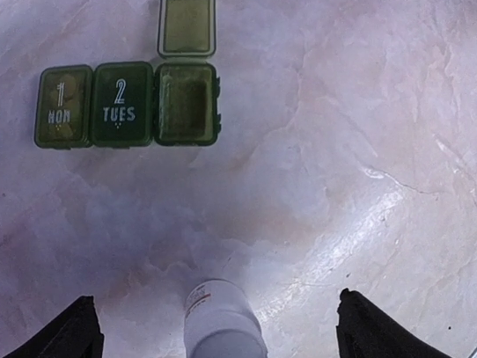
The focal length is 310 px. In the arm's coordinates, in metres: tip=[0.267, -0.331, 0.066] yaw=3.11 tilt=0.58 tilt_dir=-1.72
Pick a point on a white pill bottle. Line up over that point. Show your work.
White pill bottle: at (223, 328)
Going straight down, the gripper lands at: (209, 271)
Gap right in the picture ≈ 0.002 m
Gap up in the picture ≈ -0.007 m
Picture right, in the arm's axes = (cos(yaw), sin(yaw)) = (cos(3.11), sin(3.11)) = (-1.000, 0.032)
Picture up, in the arm's axes = (-sin(yaw), cos(yaw)) = (-0.032, -1.000)
Move = gap right × picture right + gap up × picture up = 0.002 × (-1.000, 0.032) + (-0.007) × (-0.032, -1.000) = (-0.002, 0.007) m
New position = tip + move = (0.267, -0.331) + (-0.002, 0.007) = (0.265, -0.324) m
Distance to move = √((-0.002)² + 0.007²) = 0.007 m
Lined up to begin with (within 0.02 m)? 0.007 < 0.02, so yes
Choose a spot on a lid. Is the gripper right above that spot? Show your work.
Lid: at (187, 16)
Going straight down, the gripper lands at: (209, 271)
Gap right in the picture ≈ -0.010 m
Gap up in the picture ≈ 0.129 m
Picture right, in the arm's axes = (cos(yaw), sin(yaw)) = (cos(3.11), sin(3.11)) = (-1.000, 0.032)
Picture up, in the arm's axes = (-sin(yaw), cos(yaw)) = (-0.032, -1.000)
Move = gap right × picture right + gap up × picture up = -0.010 × (-1.000, 0.032) + 0.129 × (-0.032, -1.000) = (0.006, -0.129) m
New position = tip + move = (0.267, -0.331) + (0.006, -0.129) = (0.273, -0.460) m
Distance to move = √(0.006² + (-0.129)²) = 0.129 m
Lined up (within 0.02 m)? 0.129 ≥ 0.02, so no
